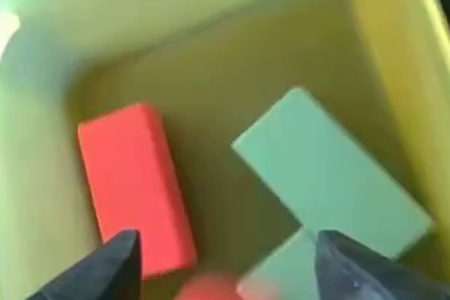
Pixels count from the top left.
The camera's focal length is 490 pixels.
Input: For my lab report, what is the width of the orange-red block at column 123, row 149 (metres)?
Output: ~0.030 metres.
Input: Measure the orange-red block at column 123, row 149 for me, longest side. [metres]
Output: ~0.057 metres.
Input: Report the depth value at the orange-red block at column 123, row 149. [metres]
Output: ~0.169 metres.
